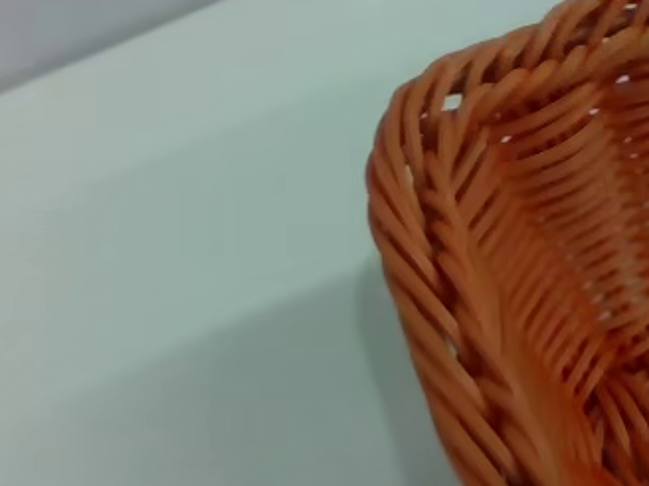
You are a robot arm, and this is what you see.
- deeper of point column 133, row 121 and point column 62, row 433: Point column 133, row 121.
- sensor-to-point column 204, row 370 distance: 13.1 in.
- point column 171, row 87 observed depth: 15.6 in.
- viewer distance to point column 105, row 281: 14.0 in.
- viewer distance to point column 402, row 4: 15.6 in.
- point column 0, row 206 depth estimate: 15.0 in.
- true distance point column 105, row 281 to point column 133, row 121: 2.4 in.
